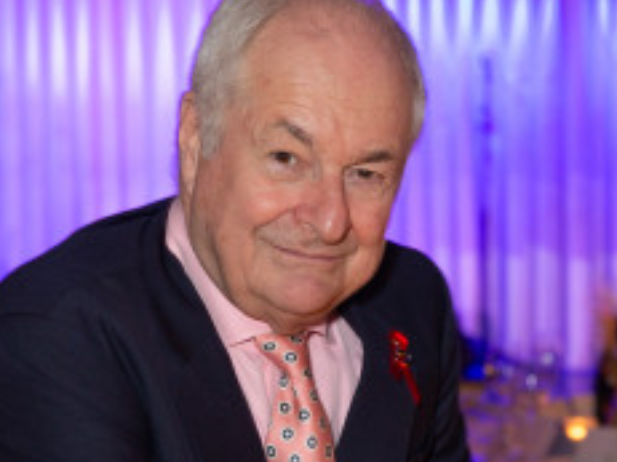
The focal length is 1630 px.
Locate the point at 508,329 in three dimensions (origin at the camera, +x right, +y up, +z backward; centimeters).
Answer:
(116, -57, -946)

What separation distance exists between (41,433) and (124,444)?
75mm

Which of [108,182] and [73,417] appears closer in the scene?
[73,417]

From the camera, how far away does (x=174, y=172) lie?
5.61 feet

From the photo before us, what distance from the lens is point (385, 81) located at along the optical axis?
61.2 inches

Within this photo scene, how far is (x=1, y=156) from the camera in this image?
30.7ft

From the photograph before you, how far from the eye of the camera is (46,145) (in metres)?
9.36

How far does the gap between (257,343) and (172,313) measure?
0.42 feet

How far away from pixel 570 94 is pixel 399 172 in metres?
7.96

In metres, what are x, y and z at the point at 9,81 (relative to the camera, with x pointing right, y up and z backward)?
(-1.71, 0.85, -9.35)

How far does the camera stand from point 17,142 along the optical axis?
936cm

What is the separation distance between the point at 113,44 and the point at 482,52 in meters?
2.11

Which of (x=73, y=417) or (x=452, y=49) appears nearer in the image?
(x=73, y=417)

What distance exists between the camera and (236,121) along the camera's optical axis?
157cm

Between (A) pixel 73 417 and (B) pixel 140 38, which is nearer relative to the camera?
(A) pixel 73 417

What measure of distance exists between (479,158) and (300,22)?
7897mm

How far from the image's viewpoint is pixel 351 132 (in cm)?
153

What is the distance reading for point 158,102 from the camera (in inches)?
371

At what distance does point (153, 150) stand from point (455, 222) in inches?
70.4

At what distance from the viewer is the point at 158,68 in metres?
9.41

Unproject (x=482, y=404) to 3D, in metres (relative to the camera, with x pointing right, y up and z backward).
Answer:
(0.46, -0.46, -4.30)
